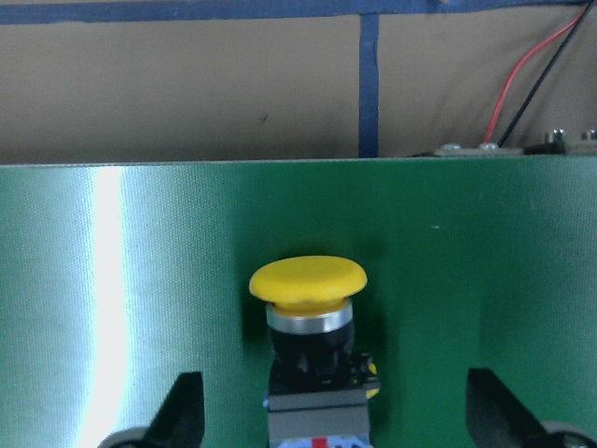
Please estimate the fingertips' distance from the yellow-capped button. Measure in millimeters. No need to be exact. 41
